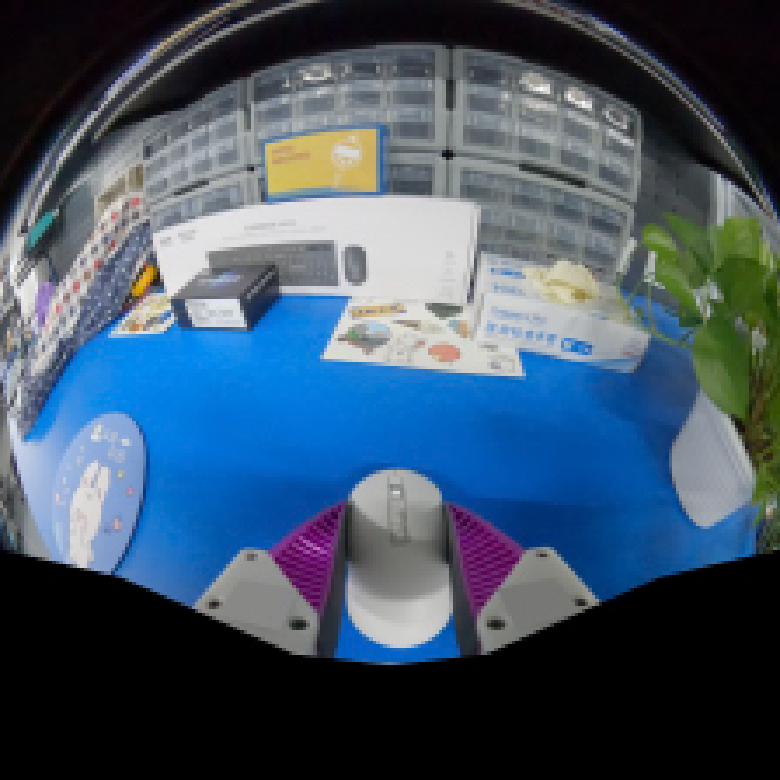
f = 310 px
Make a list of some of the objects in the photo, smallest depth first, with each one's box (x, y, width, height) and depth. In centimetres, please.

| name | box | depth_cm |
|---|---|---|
| yellow box | [261, 125, 126, 77] | 26.4 |
| small black box | [171, 265, 108, 66] | 31.9 |
| clear plastic drawer cabinet | [449, 157, 185, 125] | 32.9 |
| sticker sheet | [324, 299, 202, 81] | 33.8 |
| white keyboard box | [153, 195, 328, 111] | 33.9 |
| sticker sheet | [111, 292, 63, 46] | 40.6 |

